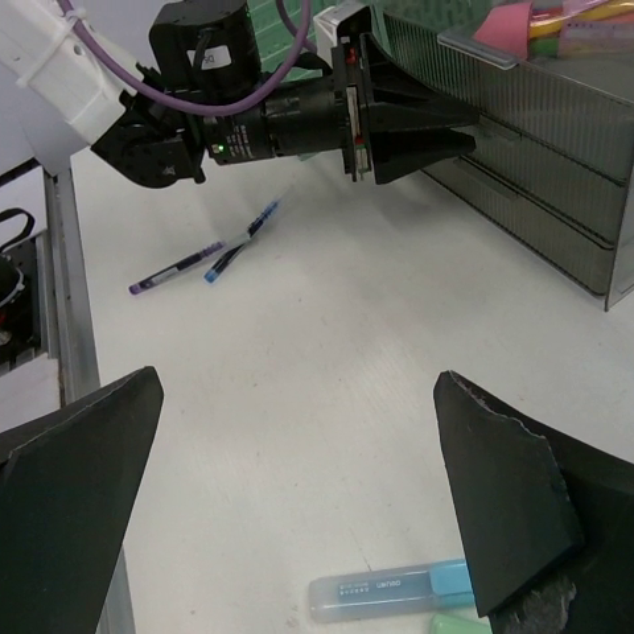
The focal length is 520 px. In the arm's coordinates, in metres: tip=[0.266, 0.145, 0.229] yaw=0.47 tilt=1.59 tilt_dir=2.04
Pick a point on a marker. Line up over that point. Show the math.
Marker: pixel (431, 587)
Where the gripper would land: (402, 571)
Gap right in the image ~ 0.015 m
Gap up in the image ~ -0.010 m
Image right, in the arm's axes = (cos(yaw), sin(yaw)) = (cos(0.47), sin(0.47)) = (0.892, 0.453)
Image up, in the arm's axes = (-sin(yaw), cos(yaw)) = (-0.453, 0.892)
Move = gap right * image right + gap up * image up = 0.015 * (0.892, 0.453) + (-0.010) * (-0.453, 0.892) = (0.018, -0.002) m
Goal = tip + move = (0.266, 0.145) + (0.018, -0.002) = (0.284, 0.143) m
Length of the move = sqrt(0.018**2 + (-0.002)**2) = 0.018 m
Lined up before the move (within 0.02 m)? 0.018 < 0.02, so yes
